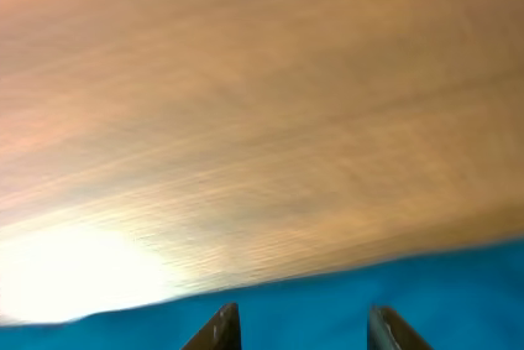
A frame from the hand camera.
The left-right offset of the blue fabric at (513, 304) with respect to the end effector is 92 millimetres right.
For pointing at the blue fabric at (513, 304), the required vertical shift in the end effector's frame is down.
